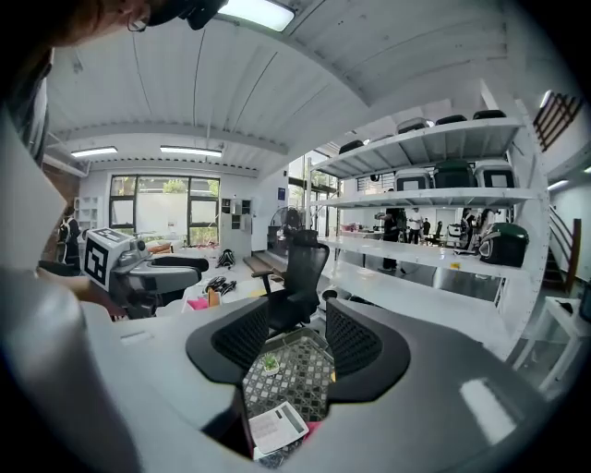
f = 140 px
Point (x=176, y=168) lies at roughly 296.5 centimeters from the camera.
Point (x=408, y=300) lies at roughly 87.4 centimeters from the camera.
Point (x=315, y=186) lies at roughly 626.3 centimeters from the camera.
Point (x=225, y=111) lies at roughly 156.0 centimeters from the camera.
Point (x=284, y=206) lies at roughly 500.1 centimeters from the camera.
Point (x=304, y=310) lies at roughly 104.7 centimeters from the camera.
